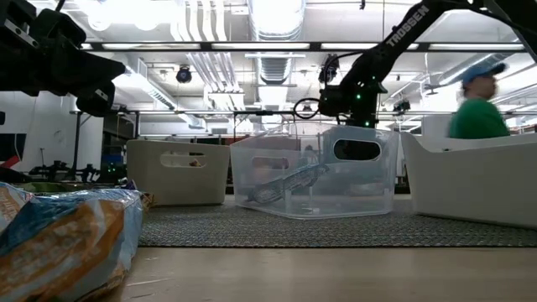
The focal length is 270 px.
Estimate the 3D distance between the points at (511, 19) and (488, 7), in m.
0.07
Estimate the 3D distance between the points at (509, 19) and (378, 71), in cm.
21.7
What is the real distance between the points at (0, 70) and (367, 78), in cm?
61.0
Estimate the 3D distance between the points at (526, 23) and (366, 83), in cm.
26.7
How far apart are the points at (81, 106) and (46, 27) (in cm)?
11.1
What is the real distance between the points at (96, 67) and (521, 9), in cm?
63.6
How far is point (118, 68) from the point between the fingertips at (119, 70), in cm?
0.4
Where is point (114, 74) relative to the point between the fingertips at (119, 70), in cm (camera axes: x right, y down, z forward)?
-0.5, 0.6, -0.3
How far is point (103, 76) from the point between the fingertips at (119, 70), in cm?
2.2
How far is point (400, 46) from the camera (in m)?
0.57
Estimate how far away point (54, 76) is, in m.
0.34
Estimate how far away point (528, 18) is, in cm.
42.4
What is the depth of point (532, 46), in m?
0.42
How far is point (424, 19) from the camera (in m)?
0.53
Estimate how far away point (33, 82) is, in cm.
35.3
